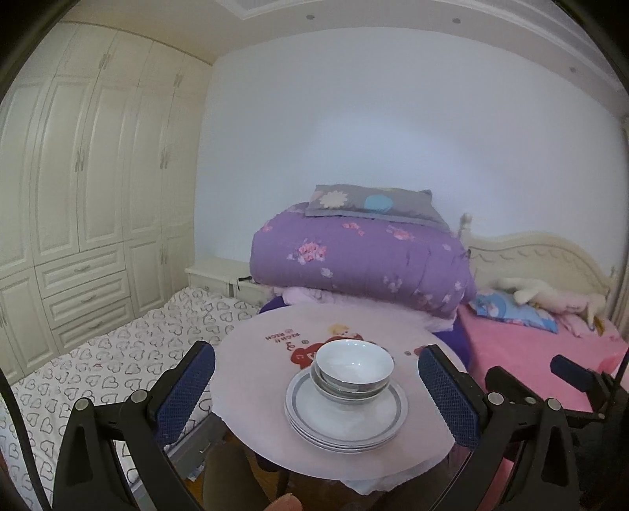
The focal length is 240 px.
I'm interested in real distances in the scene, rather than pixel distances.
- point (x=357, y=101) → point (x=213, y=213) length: 1.5 m.
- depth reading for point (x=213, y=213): 2.0 m.
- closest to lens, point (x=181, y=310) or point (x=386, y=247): Point (x=386, y=247).
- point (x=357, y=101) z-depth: 1.4 m.
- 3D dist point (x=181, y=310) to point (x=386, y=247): 1.3 m.
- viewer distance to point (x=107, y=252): 1.3 m.
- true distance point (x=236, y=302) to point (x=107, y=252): 1.1 m.
